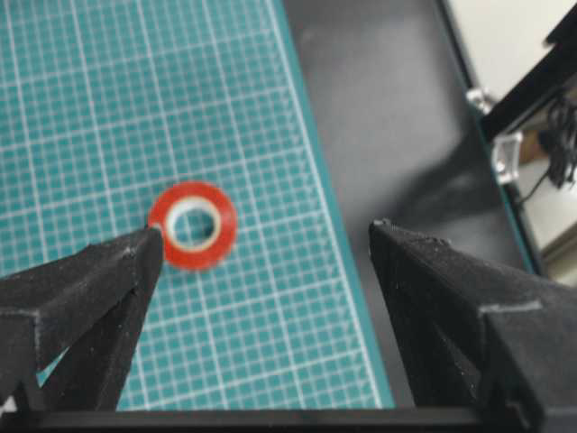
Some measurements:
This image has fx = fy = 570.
Find the depth of the tape near [192, 226].
A: 100 mm B: 258 mm C: 160 mm D: 415 mm
Answer: D
Need depth of the surface at [47, 17] from the camera.
A: 453 mm B: 218 mm
Answer: A
is the surface at [173, 234] further away than 200 mm from cam
A: No B: Yes
Answer: B
